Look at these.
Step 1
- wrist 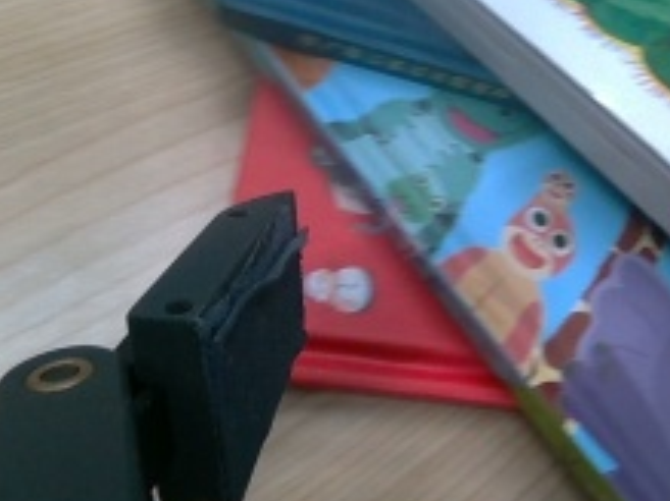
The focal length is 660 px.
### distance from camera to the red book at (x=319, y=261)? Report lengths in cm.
It's about 14.1 centimeters away.

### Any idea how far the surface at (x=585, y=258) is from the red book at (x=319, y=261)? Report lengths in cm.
Straight line: 5.7 centimeters.

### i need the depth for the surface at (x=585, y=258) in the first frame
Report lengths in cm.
Maybe 13.7 centimeters.

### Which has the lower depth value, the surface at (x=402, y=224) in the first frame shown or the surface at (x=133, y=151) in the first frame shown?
It looks like the surface at (x=402, y=224) in the first frame shown is nearer.

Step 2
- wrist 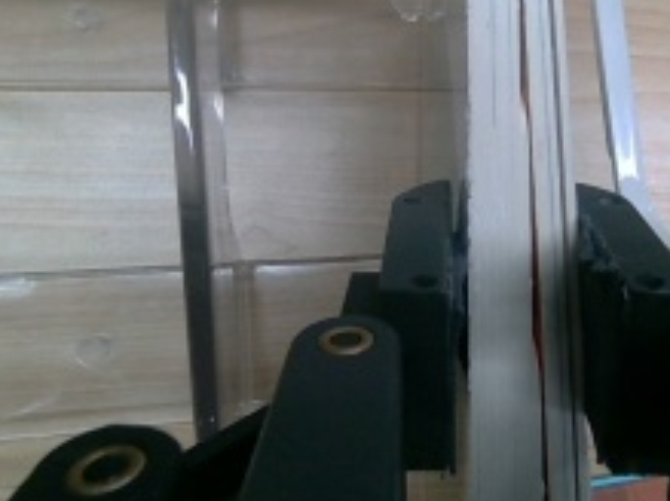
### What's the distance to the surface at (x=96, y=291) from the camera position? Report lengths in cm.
That's 20.7 centimeters.

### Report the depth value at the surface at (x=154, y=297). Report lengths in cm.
Looks like 20.8 centimeters.

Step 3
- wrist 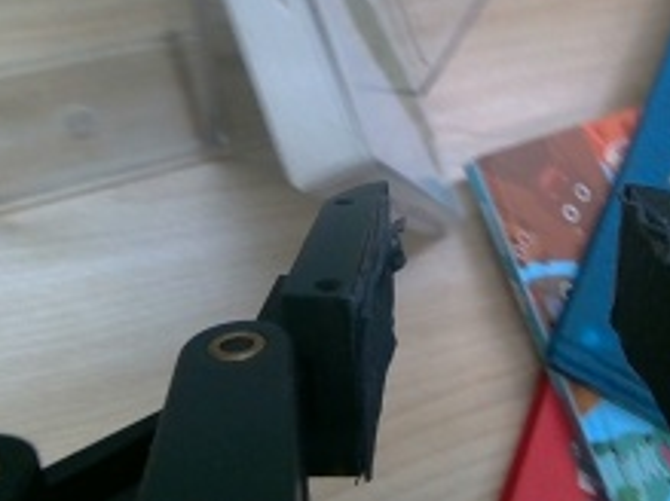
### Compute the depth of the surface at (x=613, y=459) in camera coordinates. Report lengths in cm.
21.7 centimeters or so.

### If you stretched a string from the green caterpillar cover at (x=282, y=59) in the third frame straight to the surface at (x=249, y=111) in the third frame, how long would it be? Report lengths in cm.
approx 12.9 centimeters

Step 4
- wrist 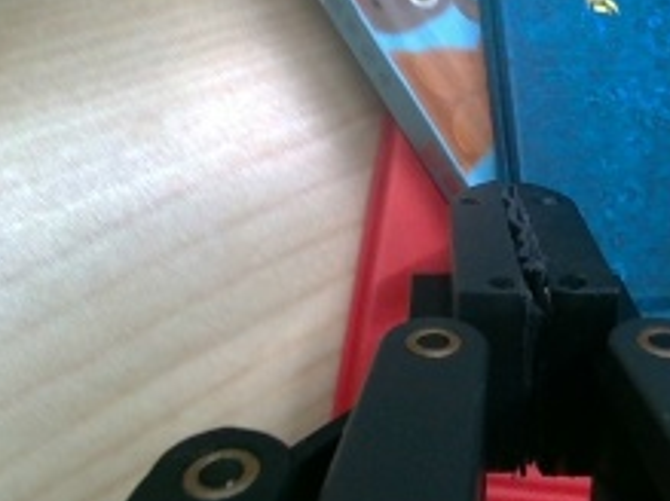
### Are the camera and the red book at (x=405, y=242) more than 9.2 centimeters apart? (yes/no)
Yes.

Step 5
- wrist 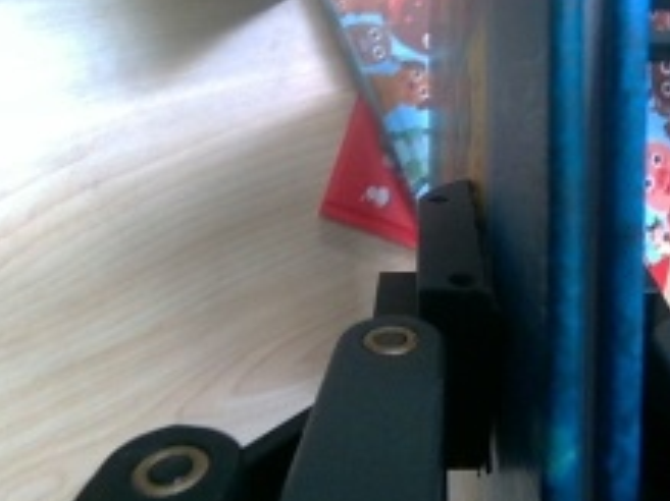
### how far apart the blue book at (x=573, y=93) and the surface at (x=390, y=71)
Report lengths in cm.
Close to 30.3 centimeters.

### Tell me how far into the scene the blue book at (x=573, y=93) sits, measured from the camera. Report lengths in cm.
The depth is 5.9 centimeters.

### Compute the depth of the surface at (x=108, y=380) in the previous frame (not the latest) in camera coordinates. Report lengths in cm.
It's roughly 11.3 centimeters from the lens.

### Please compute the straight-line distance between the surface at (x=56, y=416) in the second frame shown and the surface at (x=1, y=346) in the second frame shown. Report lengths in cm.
I get 2.5 centimeters.

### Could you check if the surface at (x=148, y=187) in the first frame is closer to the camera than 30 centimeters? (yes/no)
Yes.

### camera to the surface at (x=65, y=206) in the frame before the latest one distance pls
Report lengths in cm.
The camera is 11.6 centimeters from the surface at (x=65, y=206) in the frame before the latest one.

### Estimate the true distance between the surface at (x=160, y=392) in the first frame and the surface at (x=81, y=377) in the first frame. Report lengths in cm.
0.8 centimeters or so.

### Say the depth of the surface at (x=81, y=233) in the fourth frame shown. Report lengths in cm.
About 11.6 centimeters.

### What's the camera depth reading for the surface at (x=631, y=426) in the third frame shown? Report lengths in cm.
22.0 centimeters.

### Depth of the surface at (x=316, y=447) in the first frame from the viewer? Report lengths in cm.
The depth is 14.0 centimeters.

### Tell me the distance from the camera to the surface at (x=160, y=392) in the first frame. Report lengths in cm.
The surface at (x=160, y=392) in the first frame sits about 7.2 centimeters away.

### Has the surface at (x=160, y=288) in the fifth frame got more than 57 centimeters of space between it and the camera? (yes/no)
No.

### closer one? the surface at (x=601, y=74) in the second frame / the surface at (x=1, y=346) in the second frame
The surface at (x=601, y=74) in the second frame, by the look of it.

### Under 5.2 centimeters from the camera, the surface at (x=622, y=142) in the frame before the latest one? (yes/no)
No.

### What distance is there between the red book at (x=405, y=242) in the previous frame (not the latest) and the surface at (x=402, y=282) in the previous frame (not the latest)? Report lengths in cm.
It's about 0.7 centimeters.

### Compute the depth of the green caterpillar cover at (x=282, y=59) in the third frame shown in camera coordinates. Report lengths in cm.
12.2 centimeters.

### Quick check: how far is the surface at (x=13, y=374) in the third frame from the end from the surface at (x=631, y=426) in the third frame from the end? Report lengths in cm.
Best guess: 20.2 centimeters.

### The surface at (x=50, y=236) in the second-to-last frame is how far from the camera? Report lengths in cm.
Approximately 11.5 centimeters.

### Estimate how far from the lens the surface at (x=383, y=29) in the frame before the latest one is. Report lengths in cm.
Roughly 11.4 centimeters.

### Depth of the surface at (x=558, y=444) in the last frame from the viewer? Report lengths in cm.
The camera is 6.2 centimeters from the surface at (x=558, y=444) in the last frame.

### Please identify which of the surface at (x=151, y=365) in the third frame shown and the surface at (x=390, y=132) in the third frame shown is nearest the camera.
The surface at (x=390, y=132) in the third frame shown.

